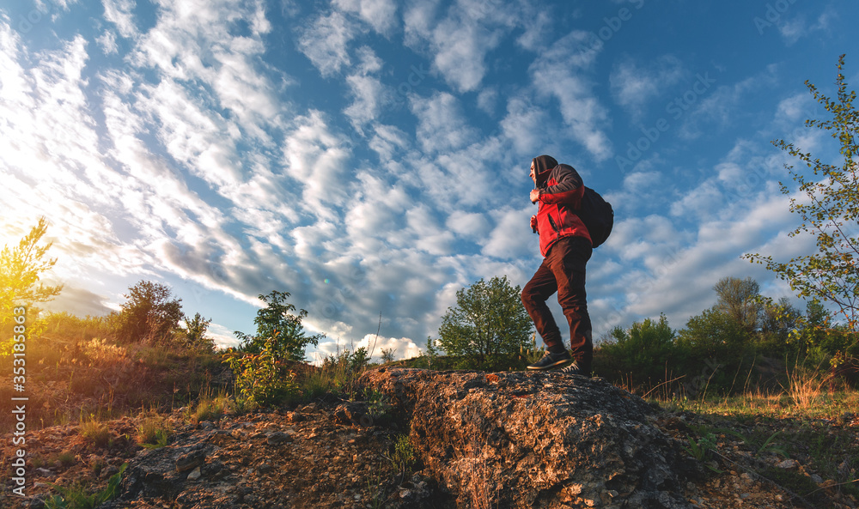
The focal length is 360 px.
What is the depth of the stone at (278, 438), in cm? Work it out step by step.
Edge pixels: (266, 441), (291, 435)
Physical span ≈ 27.0 cm
Apparent span = √((291 − 266)² + (441 − 435)²) = 26 px
Depth = focal length × physical span / apparent span = 360 × 27.0 / 26 = 373.8 cm
